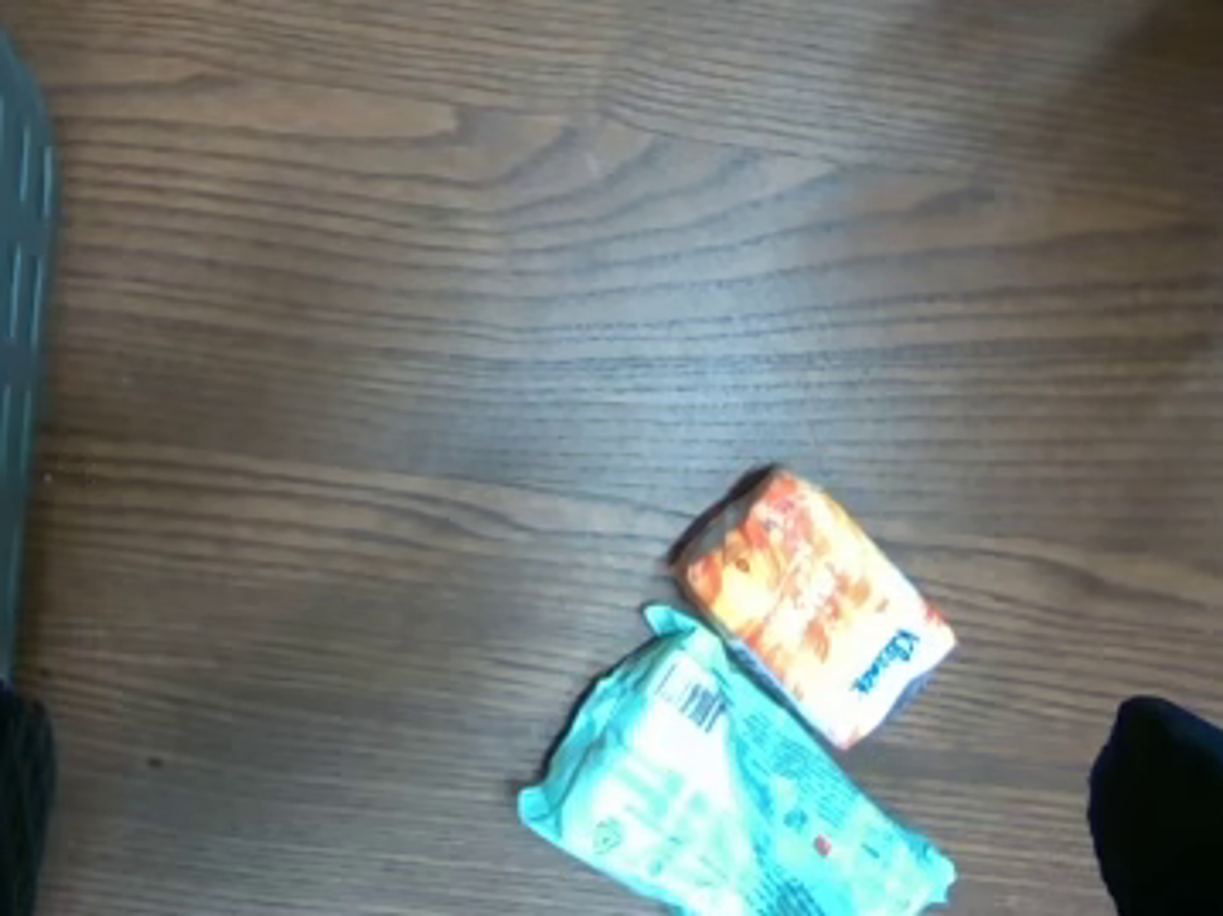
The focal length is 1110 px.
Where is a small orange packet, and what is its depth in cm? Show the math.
Pixel: (788, 577)
Edge pixels: (721, 507), (905, 699)
Span in pixels = sqrt((905 - 721)**2 + (699 - 507)**2) = 266 px
True span ~ 8.1 cm
Distance = focal length * true span / span in pixels = 1110 * 8.1 / 266 = 33.8 cm
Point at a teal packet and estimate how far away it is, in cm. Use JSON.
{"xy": [700, 798], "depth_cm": 33.6}
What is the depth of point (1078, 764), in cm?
37.1
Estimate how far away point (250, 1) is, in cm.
36.5
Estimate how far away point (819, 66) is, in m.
0.380
